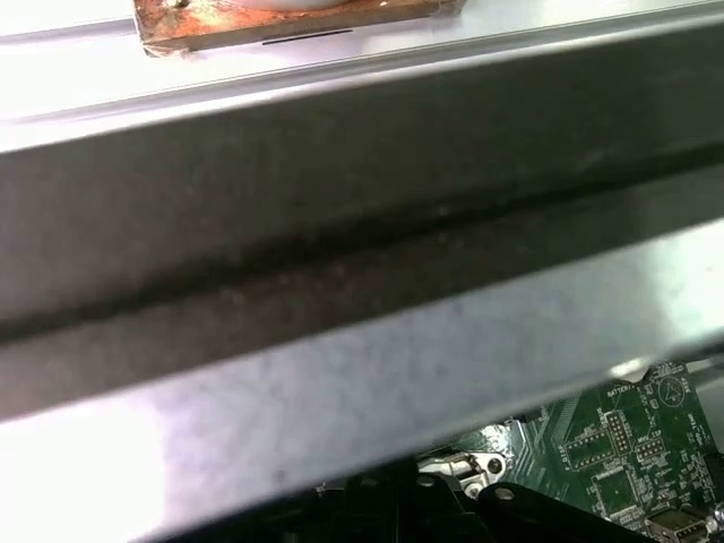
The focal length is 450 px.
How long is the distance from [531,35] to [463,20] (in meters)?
0.037

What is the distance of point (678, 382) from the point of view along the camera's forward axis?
187mm

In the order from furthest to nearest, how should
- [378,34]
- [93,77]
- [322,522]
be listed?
[378,34]
[93,77]
[322,522]

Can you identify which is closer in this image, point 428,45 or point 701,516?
point 701,516

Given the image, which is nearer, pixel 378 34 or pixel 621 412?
pixel 621 412

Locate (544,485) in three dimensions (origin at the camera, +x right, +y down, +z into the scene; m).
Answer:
(0.071, 0.081, 0.171)

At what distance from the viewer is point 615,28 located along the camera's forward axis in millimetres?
241

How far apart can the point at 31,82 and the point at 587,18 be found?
0.275m

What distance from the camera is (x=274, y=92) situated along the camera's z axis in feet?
0.686

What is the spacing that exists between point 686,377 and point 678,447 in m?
0.029

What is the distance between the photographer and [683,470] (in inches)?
7.12

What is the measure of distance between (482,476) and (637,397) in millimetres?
76

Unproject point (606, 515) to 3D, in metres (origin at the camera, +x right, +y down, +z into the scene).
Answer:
(0.096, 0.093, 0.173)

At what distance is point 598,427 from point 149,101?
23.6cm

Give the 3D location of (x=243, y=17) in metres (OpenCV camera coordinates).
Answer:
(-0.053, -0.118, 0.203)

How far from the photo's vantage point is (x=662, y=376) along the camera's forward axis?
187 mm

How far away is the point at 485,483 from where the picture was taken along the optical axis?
0.539ft

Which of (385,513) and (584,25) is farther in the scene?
(584,25)

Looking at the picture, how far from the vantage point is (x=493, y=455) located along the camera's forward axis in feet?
0.558

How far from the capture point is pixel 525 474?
0.171 meters

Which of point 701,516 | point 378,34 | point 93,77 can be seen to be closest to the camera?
point 701,516

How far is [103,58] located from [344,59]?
4.28 inches

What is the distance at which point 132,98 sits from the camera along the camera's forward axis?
0.198m
